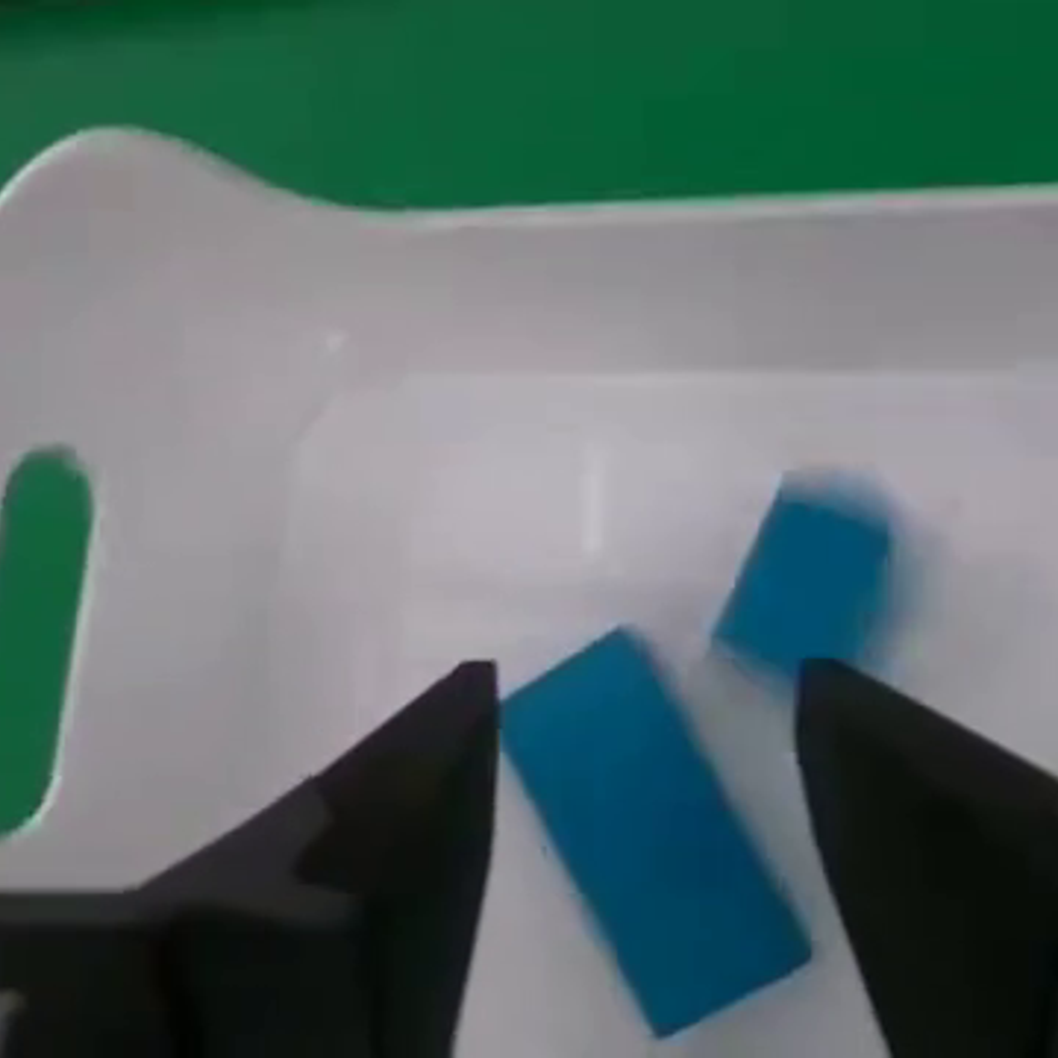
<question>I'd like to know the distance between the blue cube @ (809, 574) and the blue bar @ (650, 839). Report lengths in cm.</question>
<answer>Approximately 4.9 cm</answer>
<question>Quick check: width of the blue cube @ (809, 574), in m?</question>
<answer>Approximately 0.022 m</answer>
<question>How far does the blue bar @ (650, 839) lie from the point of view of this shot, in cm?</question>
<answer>Approximately 15.2 cm</answer>
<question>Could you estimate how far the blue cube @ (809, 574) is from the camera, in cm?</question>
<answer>Approximately 14.8 cm</answer>
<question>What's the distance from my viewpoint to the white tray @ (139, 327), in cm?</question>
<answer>Approximately 14.8 cm</answer>
